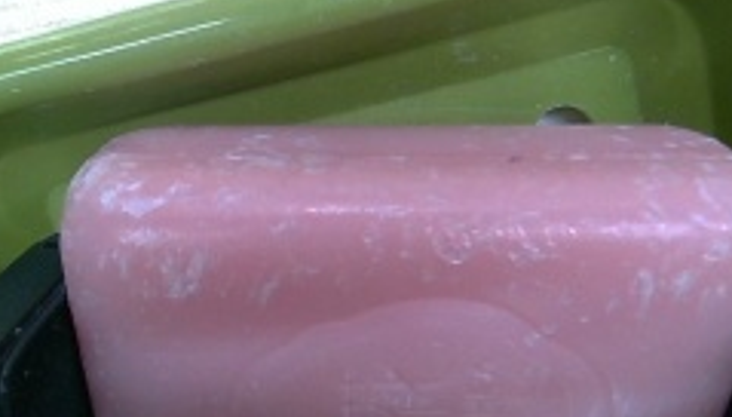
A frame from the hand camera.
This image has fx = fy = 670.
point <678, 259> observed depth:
0.07 metres
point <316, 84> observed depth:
0.10 metres
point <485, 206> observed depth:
0.07 metres
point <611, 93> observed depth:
0.11 metres
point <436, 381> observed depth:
0.07 metres
